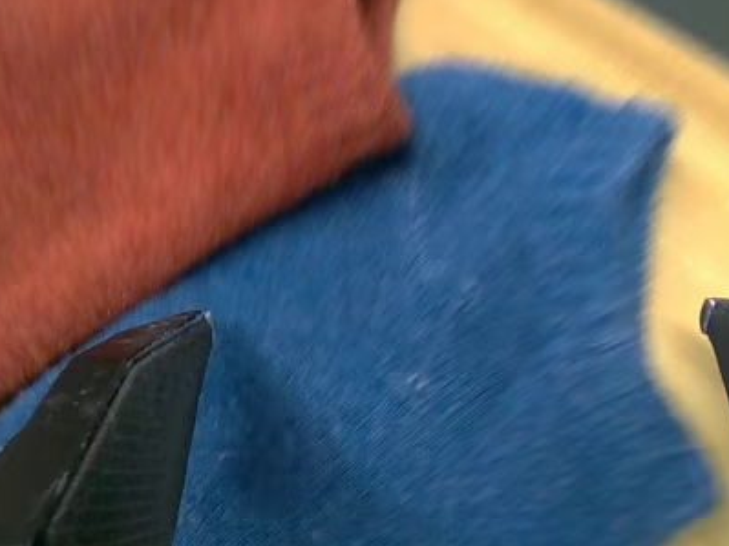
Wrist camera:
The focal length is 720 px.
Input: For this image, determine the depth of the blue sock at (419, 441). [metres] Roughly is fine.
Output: 0.11 m
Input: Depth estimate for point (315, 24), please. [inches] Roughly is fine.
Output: 5 in
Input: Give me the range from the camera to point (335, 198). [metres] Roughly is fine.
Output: 0.13 m
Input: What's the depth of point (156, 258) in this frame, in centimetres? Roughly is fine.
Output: 12 cm
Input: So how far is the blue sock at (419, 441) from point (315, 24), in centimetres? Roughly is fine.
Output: 8 cm
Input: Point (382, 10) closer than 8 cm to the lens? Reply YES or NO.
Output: NO
